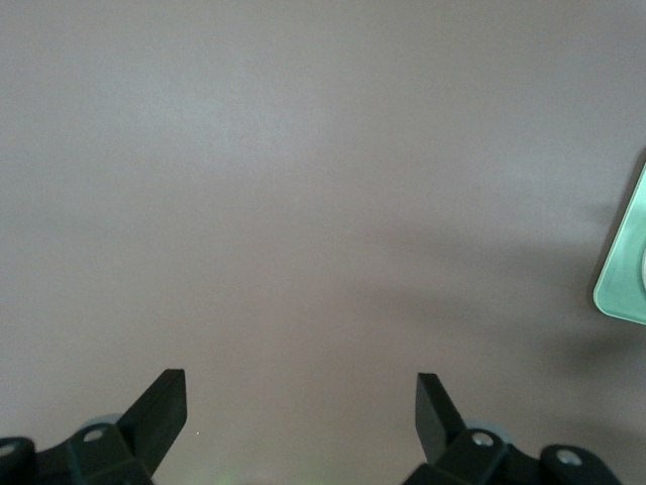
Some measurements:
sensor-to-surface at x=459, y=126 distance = 0.559 m
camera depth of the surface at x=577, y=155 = 0.558 m
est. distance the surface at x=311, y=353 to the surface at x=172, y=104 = 0.433 m
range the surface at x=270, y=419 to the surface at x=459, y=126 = 0.550 m
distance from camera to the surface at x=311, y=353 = 0.628 m
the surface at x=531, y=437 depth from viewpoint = 0.636 m
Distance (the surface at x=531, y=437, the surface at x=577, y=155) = 0.451 m
